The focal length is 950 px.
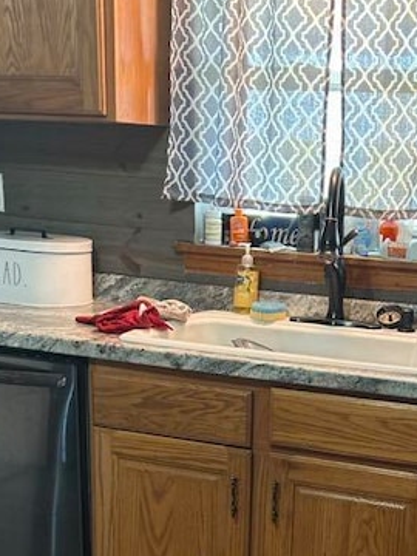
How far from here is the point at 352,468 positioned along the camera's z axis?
2061mm

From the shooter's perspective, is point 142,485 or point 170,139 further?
point 170,139

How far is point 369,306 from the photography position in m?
2.58

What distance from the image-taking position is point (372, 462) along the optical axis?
2045 millimetres

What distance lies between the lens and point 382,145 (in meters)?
2.55

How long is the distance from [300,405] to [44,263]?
97 cm

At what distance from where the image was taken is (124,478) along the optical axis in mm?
2327

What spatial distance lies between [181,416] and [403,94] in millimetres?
1013

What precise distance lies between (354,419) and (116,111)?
3.52ft

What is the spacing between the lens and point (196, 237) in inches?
112

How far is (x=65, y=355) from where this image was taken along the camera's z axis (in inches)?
92.4

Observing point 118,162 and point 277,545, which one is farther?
point 118,162

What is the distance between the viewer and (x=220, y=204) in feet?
9.13

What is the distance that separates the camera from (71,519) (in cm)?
238

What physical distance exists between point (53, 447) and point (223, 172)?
2.98 ft

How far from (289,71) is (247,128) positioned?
7.4 inches

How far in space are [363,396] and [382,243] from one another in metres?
0.68

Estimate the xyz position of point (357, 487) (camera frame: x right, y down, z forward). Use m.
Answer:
(0.33, 0.46, 2.06)

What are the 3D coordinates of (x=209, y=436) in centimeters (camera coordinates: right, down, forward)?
(0, 37, 221)

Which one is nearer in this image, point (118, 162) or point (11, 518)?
point (11, 518)

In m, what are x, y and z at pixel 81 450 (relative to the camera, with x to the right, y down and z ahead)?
(-0.31, 0.42, 2.36)
